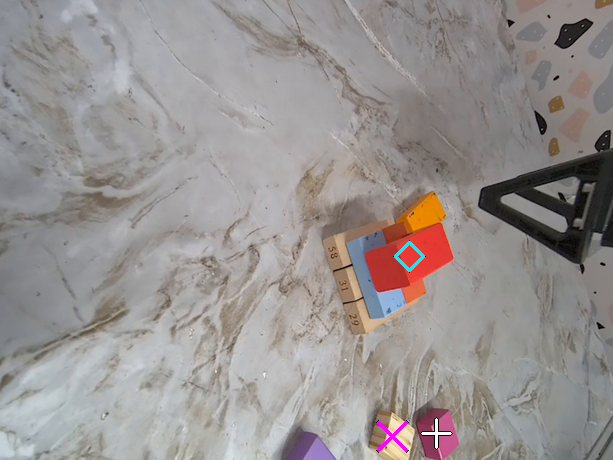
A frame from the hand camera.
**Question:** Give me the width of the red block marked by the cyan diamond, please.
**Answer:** 1.3 inches

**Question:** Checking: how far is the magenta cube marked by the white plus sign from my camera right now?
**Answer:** 12.3 inches

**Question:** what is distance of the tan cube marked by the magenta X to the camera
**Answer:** 11.3 inches

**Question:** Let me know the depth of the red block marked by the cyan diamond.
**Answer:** 10.2 inches

